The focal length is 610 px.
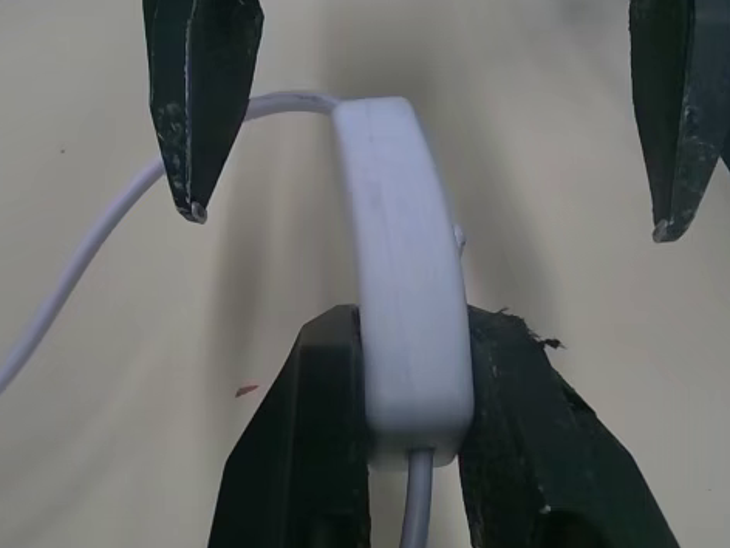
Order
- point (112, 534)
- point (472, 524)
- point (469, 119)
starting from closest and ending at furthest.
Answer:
point (472, 524) → point (112, 534) → point (469, 119)

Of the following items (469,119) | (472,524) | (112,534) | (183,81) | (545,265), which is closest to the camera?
(472,524)

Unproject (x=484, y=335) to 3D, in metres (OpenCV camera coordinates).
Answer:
(0.015, 0.008, 0.078)

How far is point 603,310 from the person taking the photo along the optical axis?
0.183 metres

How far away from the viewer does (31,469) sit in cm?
16.6

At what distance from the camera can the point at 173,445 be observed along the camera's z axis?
168 millimetres

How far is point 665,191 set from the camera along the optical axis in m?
0.097

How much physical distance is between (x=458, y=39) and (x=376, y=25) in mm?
44

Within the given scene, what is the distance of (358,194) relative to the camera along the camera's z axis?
0.087m

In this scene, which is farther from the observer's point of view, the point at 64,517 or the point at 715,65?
the point at 64,517

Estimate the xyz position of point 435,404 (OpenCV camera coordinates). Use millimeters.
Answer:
(8, 15, 72)

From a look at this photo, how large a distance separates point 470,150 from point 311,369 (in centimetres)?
17.9

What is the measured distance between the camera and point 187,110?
9.9cm

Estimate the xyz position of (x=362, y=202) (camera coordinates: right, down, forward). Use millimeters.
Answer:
(0, -10, 86)

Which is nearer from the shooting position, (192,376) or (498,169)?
(192,376)

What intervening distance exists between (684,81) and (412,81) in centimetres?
18.9

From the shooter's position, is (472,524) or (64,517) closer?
(472,524)

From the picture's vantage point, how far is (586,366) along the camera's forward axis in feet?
0.564

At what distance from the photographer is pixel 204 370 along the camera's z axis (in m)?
0.183

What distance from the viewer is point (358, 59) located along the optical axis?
288 millimetres

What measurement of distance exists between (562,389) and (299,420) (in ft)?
0.099

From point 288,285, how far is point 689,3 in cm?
14.0

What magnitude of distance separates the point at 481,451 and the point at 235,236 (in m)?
0.163
